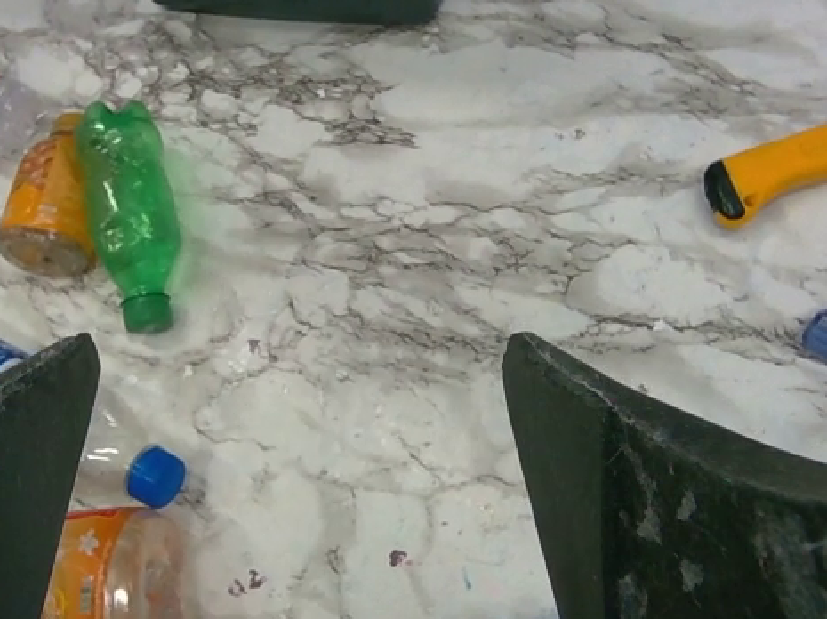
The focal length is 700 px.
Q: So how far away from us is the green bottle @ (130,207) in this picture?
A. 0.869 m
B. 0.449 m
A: B
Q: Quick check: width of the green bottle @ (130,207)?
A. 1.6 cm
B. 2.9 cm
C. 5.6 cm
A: C
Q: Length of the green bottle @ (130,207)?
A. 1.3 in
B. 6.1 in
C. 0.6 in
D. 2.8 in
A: B
